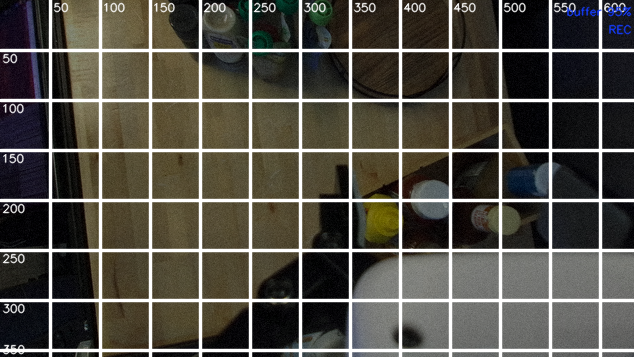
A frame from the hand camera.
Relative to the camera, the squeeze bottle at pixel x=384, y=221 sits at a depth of 44.5cm.
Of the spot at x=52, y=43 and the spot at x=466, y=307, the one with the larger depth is the spot at x=52, y=43.
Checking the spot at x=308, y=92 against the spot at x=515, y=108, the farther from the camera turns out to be the spot at x=515, y=108.
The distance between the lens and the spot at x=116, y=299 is 56.4cm.
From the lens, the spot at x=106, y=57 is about 58.7cm away.
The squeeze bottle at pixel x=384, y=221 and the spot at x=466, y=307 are 37.7cm apart.
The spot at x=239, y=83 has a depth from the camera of 60.3cm.
